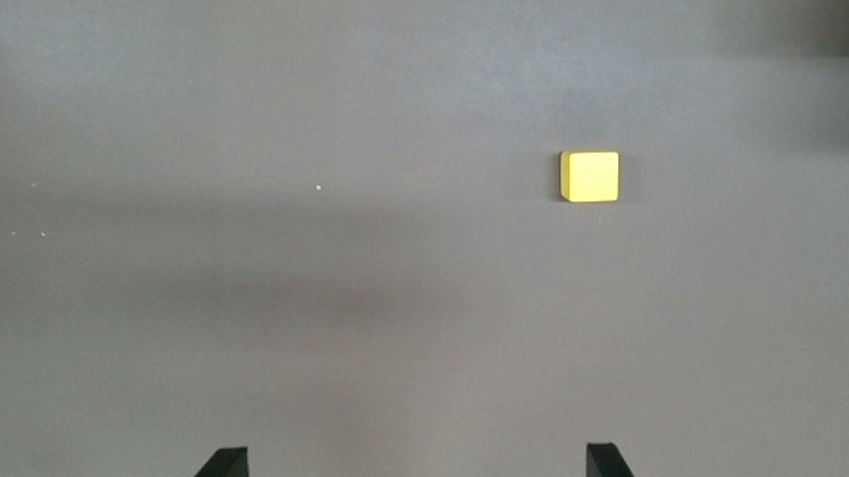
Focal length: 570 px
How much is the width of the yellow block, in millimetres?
57
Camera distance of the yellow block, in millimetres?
588
